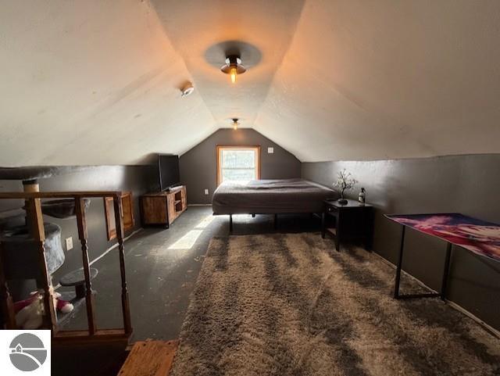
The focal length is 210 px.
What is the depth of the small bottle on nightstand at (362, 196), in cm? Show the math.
Endpoints: (363, 187), (361, 203)
True span ≈ 21.6 cm
Span in the image = √((363 − 361)² + (203 − 187)²) = 16 px
Distance = focal length × true span ÷ span in the image = 210 × 21.6 ÷ 16 = 283.5 cm
